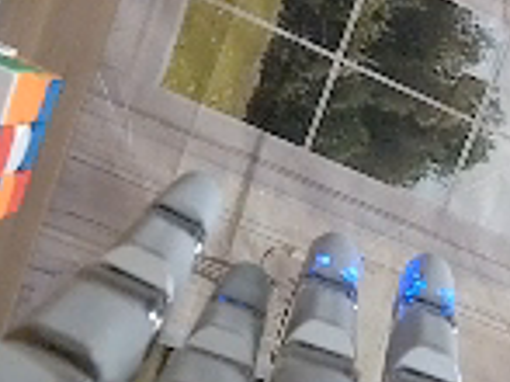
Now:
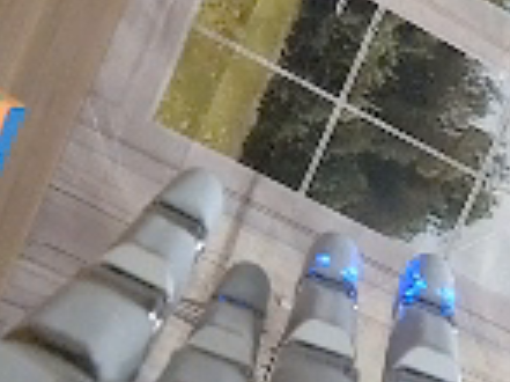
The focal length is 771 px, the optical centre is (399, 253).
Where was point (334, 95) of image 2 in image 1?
[332, 52]
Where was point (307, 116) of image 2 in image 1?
[307, 74]
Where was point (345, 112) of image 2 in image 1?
[343, 67]
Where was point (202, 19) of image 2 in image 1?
out of view
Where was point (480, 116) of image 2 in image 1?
[473, 63]
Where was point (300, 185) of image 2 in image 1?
[304, 141]
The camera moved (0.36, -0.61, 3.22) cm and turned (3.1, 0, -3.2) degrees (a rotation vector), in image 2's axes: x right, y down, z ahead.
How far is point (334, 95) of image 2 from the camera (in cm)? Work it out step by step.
Same point in image 1: (332, 52)
Lens distortion: small, but non-square pixels can throw off triangulation
Depth by eye: about 61.9 cm
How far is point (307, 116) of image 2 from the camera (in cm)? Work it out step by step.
Same point in image 1: (307, 74)
Lens distortion: small, but non-square pixels can throw off triangulation
Depth by eye: about 61.8 cm
